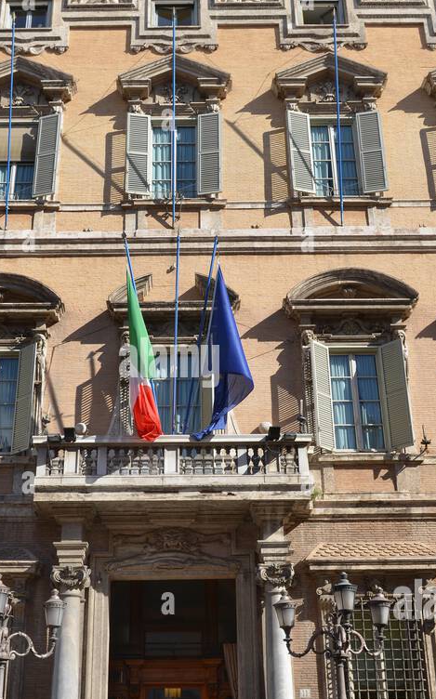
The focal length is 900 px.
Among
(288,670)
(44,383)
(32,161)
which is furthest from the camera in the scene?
(32,161)

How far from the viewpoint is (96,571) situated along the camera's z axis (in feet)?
50.5

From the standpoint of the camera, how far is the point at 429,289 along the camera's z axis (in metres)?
18.6

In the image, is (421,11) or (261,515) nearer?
(261,515)

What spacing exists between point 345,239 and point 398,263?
1.19m

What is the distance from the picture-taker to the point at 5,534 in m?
15.8

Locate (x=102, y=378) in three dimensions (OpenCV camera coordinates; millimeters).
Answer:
(-2235, 571, 17387)

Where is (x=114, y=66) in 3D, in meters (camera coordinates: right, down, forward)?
(-2.44, -6.62, 21.53)

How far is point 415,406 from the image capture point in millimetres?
17305

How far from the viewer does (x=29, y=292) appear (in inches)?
710

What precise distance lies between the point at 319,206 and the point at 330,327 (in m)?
3.03

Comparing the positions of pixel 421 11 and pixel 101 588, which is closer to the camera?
pixel 101 588

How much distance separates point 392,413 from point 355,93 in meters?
8.13

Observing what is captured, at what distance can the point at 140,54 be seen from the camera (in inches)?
857

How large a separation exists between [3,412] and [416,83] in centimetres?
1208

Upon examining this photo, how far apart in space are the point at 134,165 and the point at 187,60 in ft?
10.2

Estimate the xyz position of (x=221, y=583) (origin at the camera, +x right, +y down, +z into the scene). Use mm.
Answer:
(80, 4887, 18620)

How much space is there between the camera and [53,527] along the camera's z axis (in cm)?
1590

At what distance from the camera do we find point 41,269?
1858 cm

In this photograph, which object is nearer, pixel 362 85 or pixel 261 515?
pixel 261 515

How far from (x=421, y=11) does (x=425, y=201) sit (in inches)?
223

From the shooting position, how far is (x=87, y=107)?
68.5 feet

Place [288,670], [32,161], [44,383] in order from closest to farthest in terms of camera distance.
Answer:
[288,670], [44,383], [32,161]
